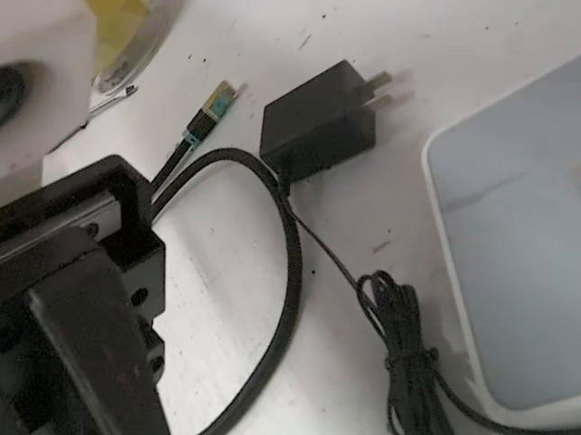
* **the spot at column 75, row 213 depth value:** 14.8cm.
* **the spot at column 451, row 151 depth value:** 22.5cm.
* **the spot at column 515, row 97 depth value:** 21.9cm.
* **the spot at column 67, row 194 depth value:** 14.8cm.
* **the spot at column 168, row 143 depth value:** 41.9cm.
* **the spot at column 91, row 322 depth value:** 12.6cm.
